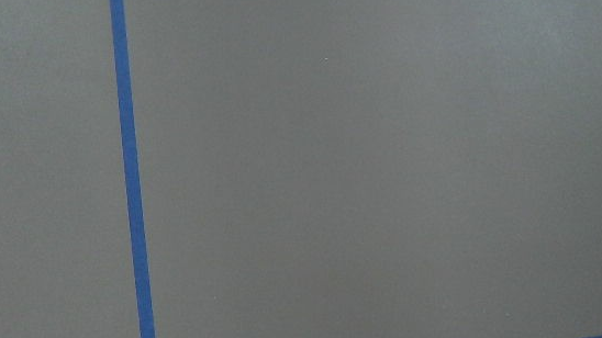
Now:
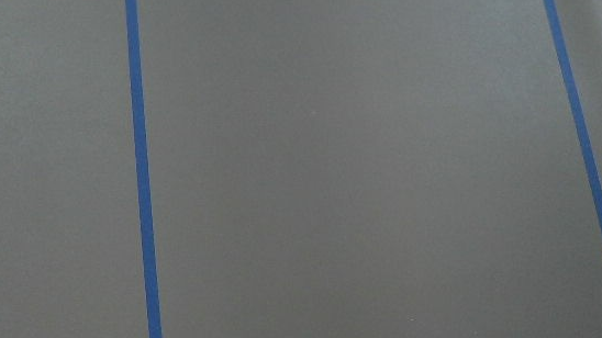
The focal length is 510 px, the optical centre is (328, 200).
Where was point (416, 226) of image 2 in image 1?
[443, 193]
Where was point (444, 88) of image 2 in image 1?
[478, 31]
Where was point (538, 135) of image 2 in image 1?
[586, 88]
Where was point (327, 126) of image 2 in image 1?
[342, 76]
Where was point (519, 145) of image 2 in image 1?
[563, 99]
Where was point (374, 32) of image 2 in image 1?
out of view
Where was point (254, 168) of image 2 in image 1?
[256, 124]
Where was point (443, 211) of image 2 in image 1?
[474, 175]
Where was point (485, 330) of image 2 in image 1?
[518, 312]
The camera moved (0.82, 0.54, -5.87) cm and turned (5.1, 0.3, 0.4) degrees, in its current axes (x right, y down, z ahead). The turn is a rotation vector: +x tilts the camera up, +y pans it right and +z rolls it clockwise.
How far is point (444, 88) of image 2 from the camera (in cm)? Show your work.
Match in image 1: (478, 31)
Lens distortion: small
Without the rotation = (478, 31) rotated by (-5.1, -0.3, -0.4) degrees = (470, 79)
Shift in x = 470 - 444 = 26 px
Pixels from centre = 470 - 328 = 142 px
Depth = (focal length · move right - pixels from centre · move ahead) / shift = (510 · 0.82 - 142 · (-5.87)) / 26 = (418.2 - (-833.54)) / 26 = 1251.74 / 26 = 48.1 cm
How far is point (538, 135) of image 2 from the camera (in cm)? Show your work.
Match in image 1: (586, 88)
Lens distortion: small
Without the rotation = (586, 88) rotated by (-5.1, -0.3, -0.4) degrees = (578, 133)
Shift in x = 578 - 538 = 40 px
Pixels from centre = 578 - 328 = 250 px
Depth = (focal length · move right - pixels from centre · move ahead) / shift = (510 · 0.82 - 250 · (-5.87)) / 40 = (418.2 - (-1467.5)) / 40 = 1885.7 / 40 = 47.1 cm
